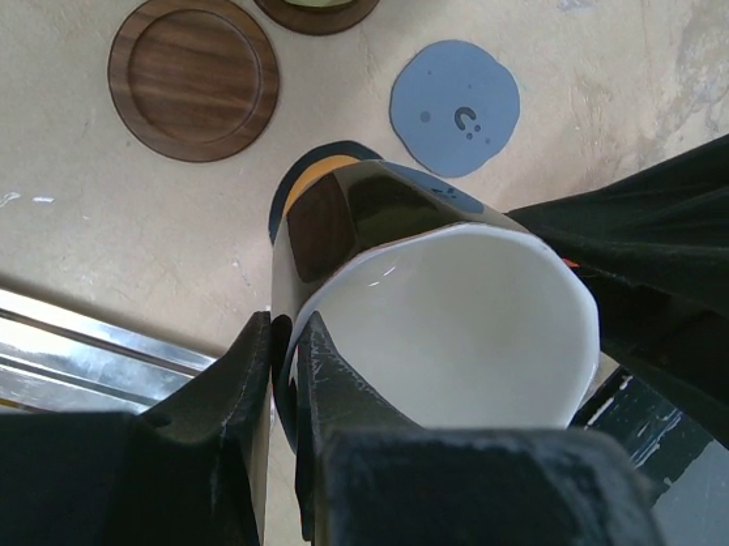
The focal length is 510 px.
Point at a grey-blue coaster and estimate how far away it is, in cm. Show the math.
Position in the image: (455, 109)
Edge pixels: (410, 151), (498, 63)
Size in pixels = √((498 - 410)² + (151 - 63)²) = 124 px
Actual size ≈ 8.2 cm
Distance = focal length · actual size / size in pixels = 510 · 8.2 / 124 = 33.7 cm
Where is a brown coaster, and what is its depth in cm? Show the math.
Position in the image: (194, 69)
Edge pixels: (109, 76), (278, 76)
Size in pixels = 278 - 109 = 169 px
Actual size ≈ 9.0 cm
Distance = focal length · actual size / size in pixels = 510 · 9.0 / 169 = 27.2 cm
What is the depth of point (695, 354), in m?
0.128
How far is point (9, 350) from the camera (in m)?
0.277
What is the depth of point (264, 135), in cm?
29.4
